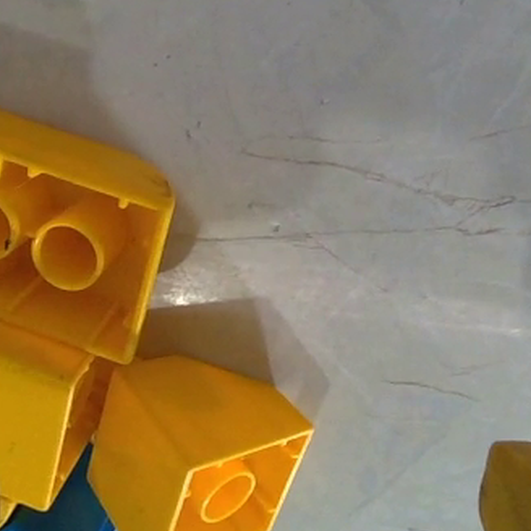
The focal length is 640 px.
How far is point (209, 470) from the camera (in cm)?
11.9
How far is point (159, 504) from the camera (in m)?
0.114
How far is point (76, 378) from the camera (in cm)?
10.8
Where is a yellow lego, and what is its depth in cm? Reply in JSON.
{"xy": [199, 444], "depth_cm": 11.3}
